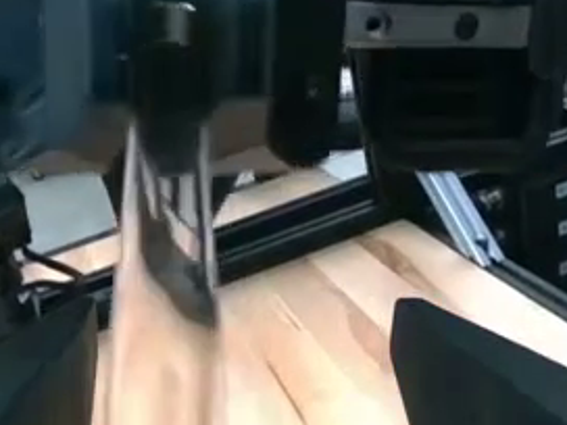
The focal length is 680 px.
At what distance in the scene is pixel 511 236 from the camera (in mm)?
662

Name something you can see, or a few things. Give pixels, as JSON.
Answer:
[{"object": "clear shaft", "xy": [163, 244]}]

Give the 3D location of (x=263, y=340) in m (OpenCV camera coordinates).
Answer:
(-0.016, 0.093, 0.495)

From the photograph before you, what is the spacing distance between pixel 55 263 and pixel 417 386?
1.783 ft

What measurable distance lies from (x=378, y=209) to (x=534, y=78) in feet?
1.50

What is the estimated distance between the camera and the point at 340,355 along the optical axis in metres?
0.47

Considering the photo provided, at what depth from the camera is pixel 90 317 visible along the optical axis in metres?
0.10

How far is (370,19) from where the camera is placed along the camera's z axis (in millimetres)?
152

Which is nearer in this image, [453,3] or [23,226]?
[453,3]

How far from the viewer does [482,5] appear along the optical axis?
15.7cm

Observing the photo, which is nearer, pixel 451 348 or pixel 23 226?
pixel 451 348

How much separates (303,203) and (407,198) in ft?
0.31

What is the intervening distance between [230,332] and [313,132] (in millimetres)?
395

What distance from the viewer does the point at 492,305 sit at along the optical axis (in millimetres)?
486

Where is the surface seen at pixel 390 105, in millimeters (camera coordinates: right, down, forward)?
(24, -25, 162)

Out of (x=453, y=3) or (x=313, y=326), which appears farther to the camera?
(x=313, y=326)

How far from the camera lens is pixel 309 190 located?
691 millimetres

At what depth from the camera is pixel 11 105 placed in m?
0.12
